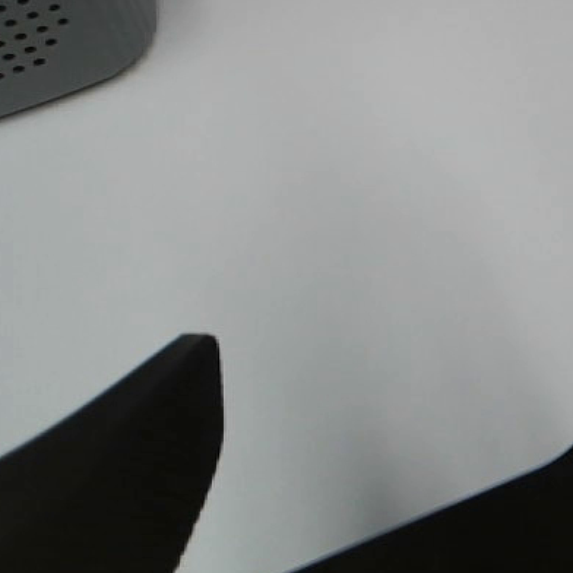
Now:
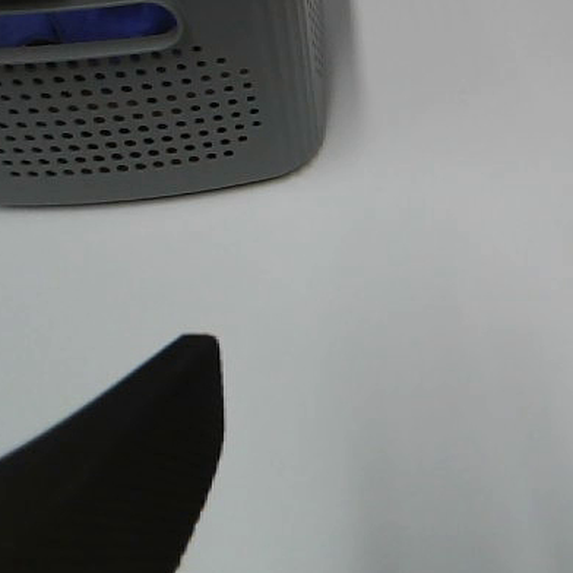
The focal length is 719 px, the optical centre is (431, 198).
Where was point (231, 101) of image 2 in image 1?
[21, 0]
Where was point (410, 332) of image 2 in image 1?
[298, 231]
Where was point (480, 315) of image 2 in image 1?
[370, 198]
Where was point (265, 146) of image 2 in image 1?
[82, 46]
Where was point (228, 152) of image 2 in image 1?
[39, 61]
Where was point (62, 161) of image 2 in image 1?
out of view
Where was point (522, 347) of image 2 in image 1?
[420, 224]
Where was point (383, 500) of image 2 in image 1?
[299, 412]
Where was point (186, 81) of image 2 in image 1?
out of view
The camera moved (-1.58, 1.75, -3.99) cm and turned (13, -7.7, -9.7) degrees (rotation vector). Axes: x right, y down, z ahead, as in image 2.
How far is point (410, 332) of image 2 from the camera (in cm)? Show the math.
In image 1: (298, 231)
Lens distortion: small
Without the rotation = (298, 231) rotated by (-13, 7.7, 9.7) degrees = (376, 381)
Parallax in y = 381 - 332 = 49 px
Pixels from centre = 381 - 198 = 183 px
Depth = (focal length × move down - pixels from centre × move ahead) / parallax = (719 × 1.75 - 183 × (-3.99)) / 49 = (1258.25 - (-730.17)) / 49 = 1988.42 / 49 = 40.6 cm
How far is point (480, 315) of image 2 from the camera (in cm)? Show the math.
In image 1: (370, 198)
Lens distortion: small
Without the rotation = (370, 198) rotated by (-13, 7.7, 9.7) degrees = (453, 361)
Parallax in y = 361 - 315 = 46 px
Pixels from centre = 361 - 198 = 163 px
Depth = (focal length × move down - pixels from centre × move ahead) / parallax = (719 × 1.75 - 163 × (-3.99)) / 46 = (1258.25 - (-650.37)) / 46 = 1908.62 / 46 = 41.5 cm
